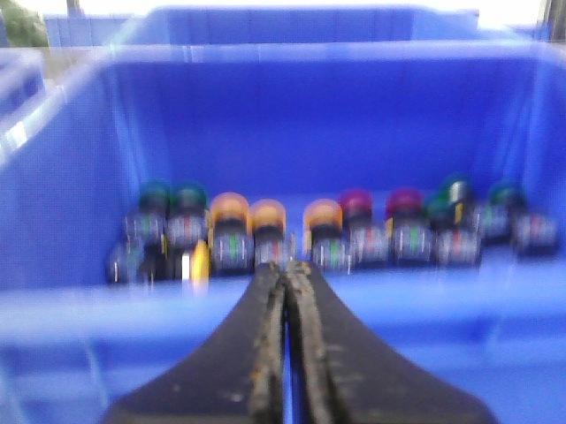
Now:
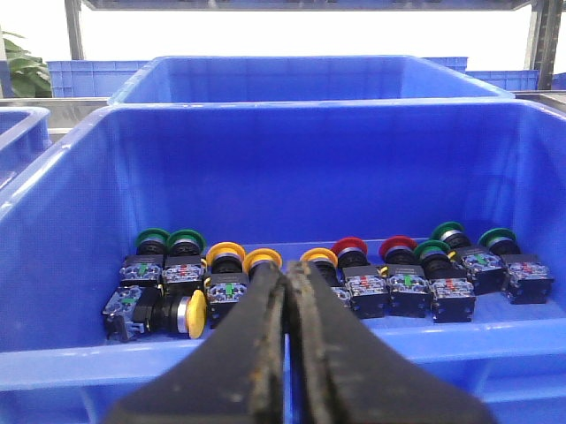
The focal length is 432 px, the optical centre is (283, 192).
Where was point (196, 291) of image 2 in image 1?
[200, 241]
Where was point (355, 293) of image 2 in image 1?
[360, 244]
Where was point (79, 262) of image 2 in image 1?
[80, 214]
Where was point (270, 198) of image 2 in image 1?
[274, 150]
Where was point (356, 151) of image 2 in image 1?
[364, 101]
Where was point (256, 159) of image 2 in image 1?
[259, 110]
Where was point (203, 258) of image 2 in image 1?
[207, 209]
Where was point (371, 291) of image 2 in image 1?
[376, 242]
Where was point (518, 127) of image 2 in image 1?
[534, 77]
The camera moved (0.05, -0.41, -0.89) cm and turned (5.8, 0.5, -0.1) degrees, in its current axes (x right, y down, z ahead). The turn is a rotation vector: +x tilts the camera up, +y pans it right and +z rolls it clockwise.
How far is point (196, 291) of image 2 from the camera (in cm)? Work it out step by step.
Match in image 1: (200, 241)
Lens distortion: small
Without the rotation = (200, 241) rotated by (-5.8, -0.5, 0.1) degrees = (195, 286)
Disparity in y = 286 - 291 = -5 px, too small to triangulate
Depth ≈ 35.9 cm
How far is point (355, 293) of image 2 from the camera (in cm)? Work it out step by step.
Match in image 1: (360, 244)
Lens distortion: small
Without the rotation = (360, 244) rotated by (-5.8, -0.5, 0.1) degrees = (357, 289)
Disparity in y = 289 - 293 = -4 px, too small to triangulate
Depth ≈ 37.7 cm
